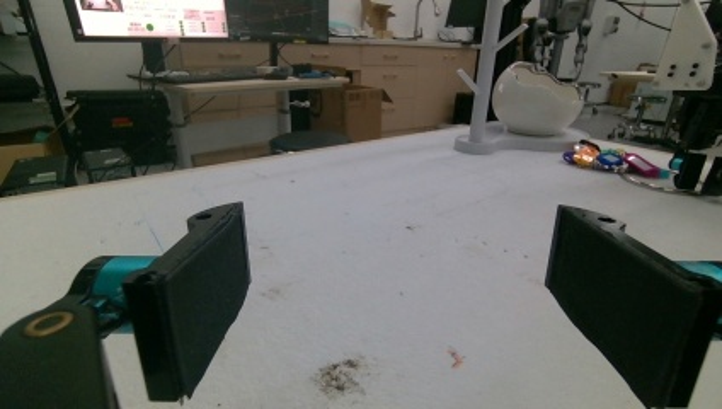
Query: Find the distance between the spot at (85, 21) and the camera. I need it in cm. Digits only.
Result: 120.1
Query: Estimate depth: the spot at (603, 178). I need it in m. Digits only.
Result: 0.471
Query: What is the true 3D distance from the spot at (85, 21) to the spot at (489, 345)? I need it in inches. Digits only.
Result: 61.1
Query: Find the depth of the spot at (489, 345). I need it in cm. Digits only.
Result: 18.9
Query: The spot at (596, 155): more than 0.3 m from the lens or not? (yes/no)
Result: Yes.
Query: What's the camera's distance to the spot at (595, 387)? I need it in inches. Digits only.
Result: 6.5
